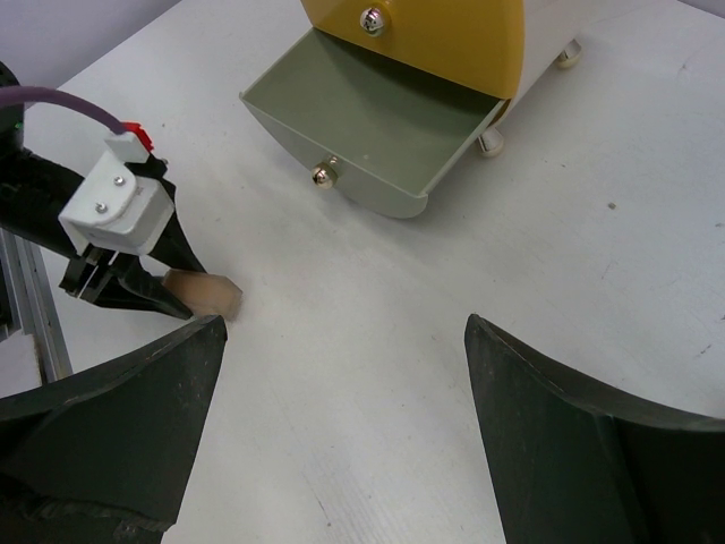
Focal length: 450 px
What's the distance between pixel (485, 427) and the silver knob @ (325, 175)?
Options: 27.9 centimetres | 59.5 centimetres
27.9 centimetres
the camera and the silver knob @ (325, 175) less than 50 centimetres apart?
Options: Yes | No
Yes
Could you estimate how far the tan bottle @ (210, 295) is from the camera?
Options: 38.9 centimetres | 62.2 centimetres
38.9 centimetres
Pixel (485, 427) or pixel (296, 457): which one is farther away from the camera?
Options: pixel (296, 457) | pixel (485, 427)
pixel (296, 457)
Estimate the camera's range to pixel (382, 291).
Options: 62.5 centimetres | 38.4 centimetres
38.4 centimetres
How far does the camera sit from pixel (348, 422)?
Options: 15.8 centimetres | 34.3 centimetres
34.3 centimetres
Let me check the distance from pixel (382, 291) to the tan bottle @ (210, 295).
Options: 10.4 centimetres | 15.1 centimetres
15.1 centimetres
